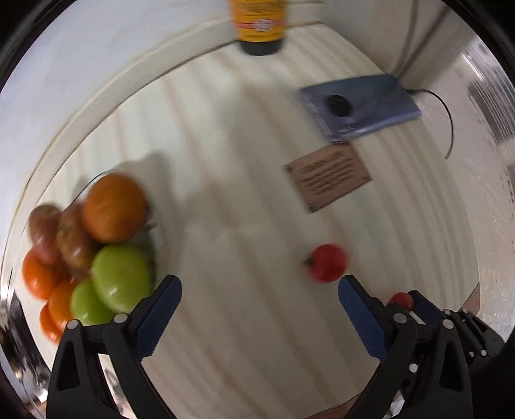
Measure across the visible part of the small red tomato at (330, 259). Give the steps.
Actual span ≈ 3.3 cm
Edges: (312, 278), (342, 248)
Apparent span = sqrt((342 - 312)^2 + (278 - 248)^2) = 42 px
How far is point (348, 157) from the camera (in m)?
0.170
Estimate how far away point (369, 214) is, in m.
0.164
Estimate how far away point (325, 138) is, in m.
0.173
